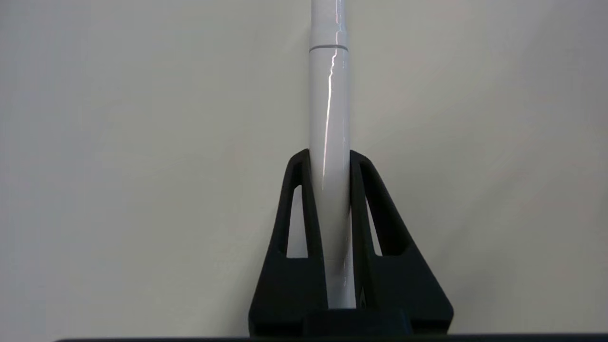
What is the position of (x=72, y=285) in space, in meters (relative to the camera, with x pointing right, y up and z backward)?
(-0.117, -0.055, -0.151)

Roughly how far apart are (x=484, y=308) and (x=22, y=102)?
25.4cm

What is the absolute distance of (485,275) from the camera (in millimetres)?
132

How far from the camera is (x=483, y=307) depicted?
0.131 m

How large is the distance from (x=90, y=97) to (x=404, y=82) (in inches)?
6.41

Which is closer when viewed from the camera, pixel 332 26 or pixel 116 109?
pixel 332 26

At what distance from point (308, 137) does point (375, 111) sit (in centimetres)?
3.4

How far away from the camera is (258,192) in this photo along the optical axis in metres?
0.147

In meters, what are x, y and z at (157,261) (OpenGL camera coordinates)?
(-0.073, -0.042, -0.148)

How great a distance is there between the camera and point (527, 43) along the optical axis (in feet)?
0.465

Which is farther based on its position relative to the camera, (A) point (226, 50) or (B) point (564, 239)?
(A) point (226, 50)

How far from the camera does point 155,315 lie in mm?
145

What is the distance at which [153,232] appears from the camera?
150mm

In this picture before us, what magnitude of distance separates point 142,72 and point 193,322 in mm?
129

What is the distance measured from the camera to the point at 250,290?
0.464 ft

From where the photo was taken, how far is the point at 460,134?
14.0 centimetres

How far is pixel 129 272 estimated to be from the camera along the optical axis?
0.487 ft

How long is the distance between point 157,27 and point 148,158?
0.071 m

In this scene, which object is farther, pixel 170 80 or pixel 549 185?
pixel 170 80

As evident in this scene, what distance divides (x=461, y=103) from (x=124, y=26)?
7.06 inches

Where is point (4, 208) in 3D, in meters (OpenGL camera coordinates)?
(-0.159, -0.017, -0.159)
